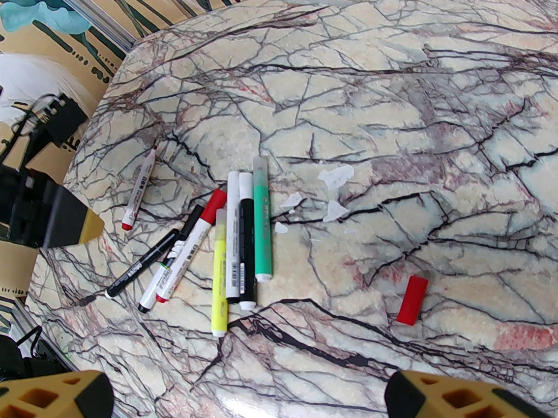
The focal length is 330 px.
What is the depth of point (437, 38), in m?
0.304
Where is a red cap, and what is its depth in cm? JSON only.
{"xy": [417, 284], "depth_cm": 22.6}
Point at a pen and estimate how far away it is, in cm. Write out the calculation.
Location: (218, 199)
Opposite edges: (159, 301), (223, 191)
Apparent size = sqrt((223 - 159)^2 + (301 - 191)^2) = 127 px
Actual size ≈ 14.3 cm
Depth = focal length * actual size / apparent size = 330 * 14.3 / 127 = 37.2 cm
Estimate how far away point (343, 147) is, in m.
0.320
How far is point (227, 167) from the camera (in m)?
0.390
